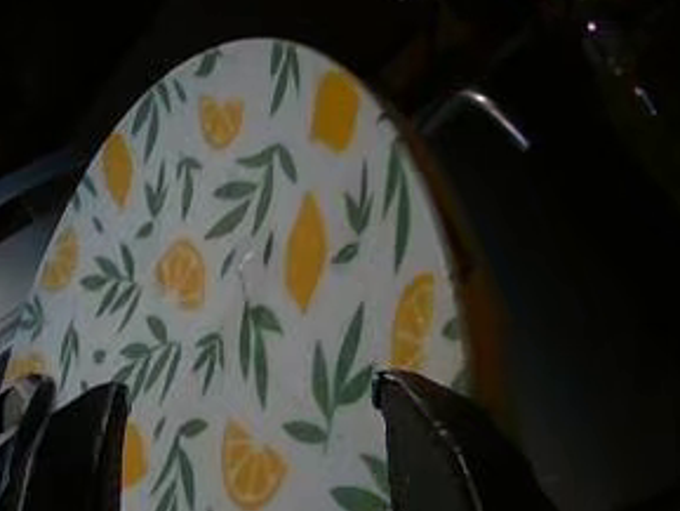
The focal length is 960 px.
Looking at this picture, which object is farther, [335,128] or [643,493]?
[643,493]

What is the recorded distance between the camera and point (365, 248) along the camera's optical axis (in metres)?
0.177

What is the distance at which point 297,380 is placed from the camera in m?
0.186

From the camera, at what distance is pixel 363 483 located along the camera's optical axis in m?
0.162

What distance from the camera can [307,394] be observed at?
0.182 metres

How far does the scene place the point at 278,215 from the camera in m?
0.205

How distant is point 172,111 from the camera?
0.822ft

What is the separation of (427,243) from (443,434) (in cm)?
7.2

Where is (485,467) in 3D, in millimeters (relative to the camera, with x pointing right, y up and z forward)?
(13, -19, 87)

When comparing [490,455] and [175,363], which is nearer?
[490,455]

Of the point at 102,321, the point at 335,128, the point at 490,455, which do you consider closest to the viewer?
the point at 490,455

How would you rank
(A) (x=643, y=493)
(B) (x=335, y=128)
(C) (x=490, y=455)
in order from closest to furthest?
(C) (x=490, y=455) → (B) (x=335, y=128) → (A) (x=643, y=493)

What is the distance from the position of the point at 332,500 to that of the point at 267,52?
4.08 inches

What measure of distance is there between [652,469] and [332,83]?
38.3cm

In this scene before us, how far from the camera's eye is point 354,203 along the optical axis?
18.2 cm

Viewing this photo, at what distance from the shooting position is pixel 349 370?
17.3cm

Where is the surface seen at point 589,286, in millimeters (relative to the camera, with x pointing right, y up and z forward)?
(127, -15, 518)

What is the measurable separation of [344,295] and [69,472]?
10.1 cm

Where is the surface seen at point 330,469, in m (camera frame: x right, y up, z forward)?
(-0.002, -0.038, 0.171)

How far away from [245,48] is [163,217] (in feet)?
0.166

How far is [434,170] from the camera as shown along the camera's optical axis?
17.1cm

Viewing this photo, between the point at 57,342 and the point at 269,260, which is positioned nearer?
the point at 269,260
